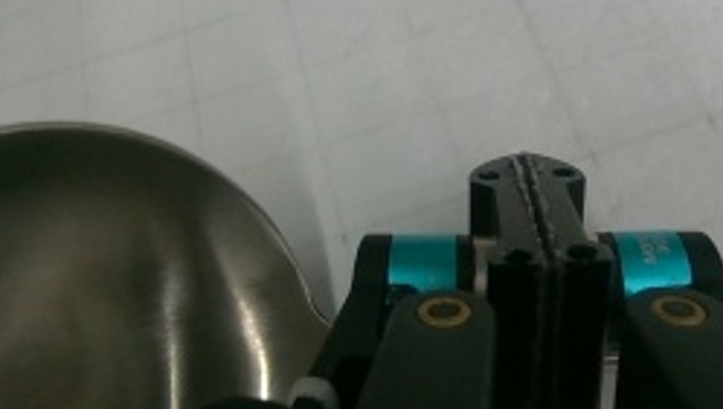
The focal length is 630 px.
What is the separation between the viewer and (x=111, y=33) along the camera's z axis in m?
0.151

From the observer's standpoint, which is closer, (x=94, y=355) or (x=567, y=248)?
(x=567, y=248)

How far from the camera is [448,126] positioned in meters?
0.122

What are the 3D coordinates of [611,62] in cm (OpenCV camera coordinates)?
(4.9, -2.8, 11.9)

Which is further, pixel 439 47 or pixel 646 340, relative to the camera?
pixel 439 47

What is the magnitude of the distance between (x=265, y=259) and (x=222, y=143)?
0.143ft

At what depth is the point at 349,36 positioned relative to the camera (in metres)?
0.136

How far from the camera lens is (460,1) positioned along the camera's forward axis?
0.133 metres

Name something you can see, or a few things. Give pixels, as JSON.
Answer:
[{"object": "ladle", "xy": [59, 320]}]

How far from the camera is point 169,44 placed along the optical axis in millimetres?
146

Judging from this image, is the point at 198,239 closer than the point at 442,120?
Yes

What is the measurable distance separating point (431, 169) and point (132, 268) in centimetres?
5.3

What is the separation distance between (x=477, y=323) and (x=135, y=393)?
0.191 feet

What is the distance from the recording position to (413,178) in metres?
0.120

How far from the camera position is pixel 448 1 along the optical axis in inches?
5.26

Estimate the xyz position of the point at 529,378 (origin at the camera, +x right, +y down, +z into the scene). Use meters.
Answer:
(0.020, 0.021, 0.073)

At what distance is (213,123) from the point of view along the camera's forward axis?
0.443ft
